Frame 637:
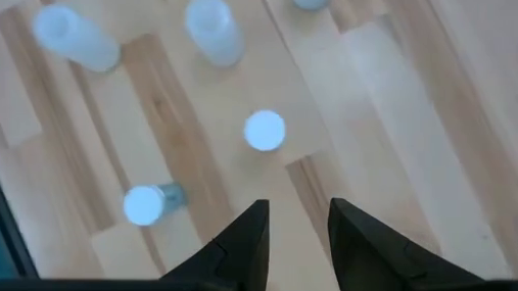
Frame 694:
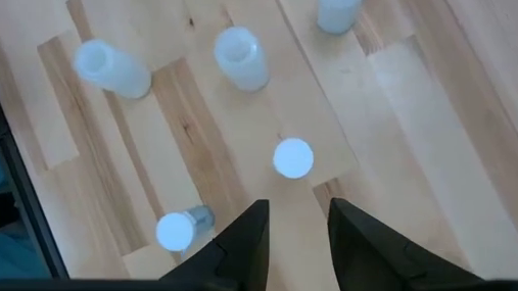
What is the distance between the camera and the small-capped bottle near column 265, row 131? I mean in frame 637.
0.216 m.
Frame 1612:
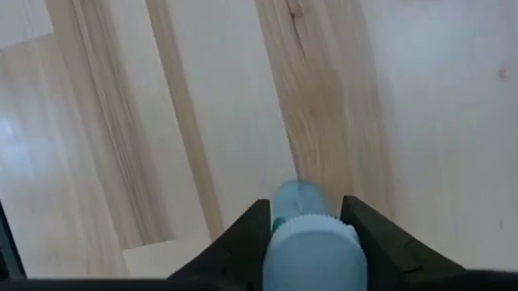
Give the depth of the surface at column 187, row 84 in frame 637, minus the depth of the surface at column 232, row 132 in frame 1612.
0.145 m.
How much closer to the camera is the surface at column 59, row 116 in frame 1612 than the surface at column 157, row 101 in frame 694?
0.148 m.
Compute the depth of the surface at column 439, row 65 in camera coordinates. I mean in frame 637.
0.272 m.
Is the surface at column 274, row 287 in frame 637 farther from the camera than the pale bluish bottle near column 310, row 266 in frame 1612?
Yep.
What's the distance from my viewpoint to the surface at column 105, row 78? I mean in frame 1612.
0.147 m.
